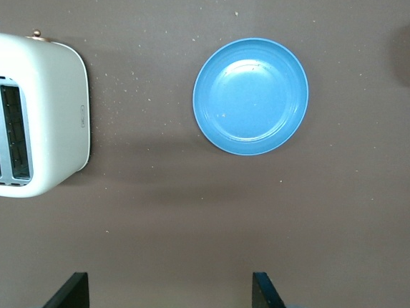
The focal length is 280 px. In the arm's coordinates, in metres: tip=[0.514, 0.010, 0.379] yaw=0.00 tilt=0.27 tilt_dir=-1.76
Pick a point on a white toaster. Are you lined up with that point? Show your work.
White toaster: pixel (23, 113)
Where the gripper would land: (193, 134)
Gap right in the image ≈ -0.218 m
Gap up in the image ≈ 0.066 m
Image right, in the arm's axes = (cos(yaw), sin(yaw)) = (cos(0.00), sin(0.00)) = (1.000, 0.000)
Image up, in the arm's axes = (-sin(yaw), cos(yaw)) = (0.000, 1.000)
Move = gap right × image right + gap up × image up = -0.218 × (1.000, 0.000) + 0.066 × (0.000, 1.000) = (-0.218, 0.066) m
New position = tip + move = (0.514, 0.010) + (-0.218, 0.066) = (0.296, 0.076) m
Distance to move = √((-0.218)² + 0.066²) = 0.228 m
Lined up (within 0.02 m)? 0.228 ≥ 0.02, so no
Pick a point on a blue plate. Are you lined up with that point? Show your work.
Blue plate: pixel (251, 95)
Where the gripper would land: (193, 134)
Gap right in the image ≈ 0.104 m
Gap up in the image ≈ 0.071 m
Image right, in the arm's axes = (cos(yaw), sin(yaw)) = (cos(0.00), sin(0.00)) = (1.000, 0.000)
Image up, in the arm's axes = (-sin(yaw), cos(yaw)) = (0.000, 1.000)
Move = gap right × image right + gap up × image up = 0.104 × (1.000, 0.000) + 0.071 × (0.000, 1.000) = (0.104, 0.071) m
New position = tip + move = (0.514, 0.010) + (0.104, 0.071) = (0.618, 0.081) m
Distance to move = √(0.104² + 0.071²) = 0.126 m
Lined up (within 0.02 m)? 0.126 ≥ 0.02, so no
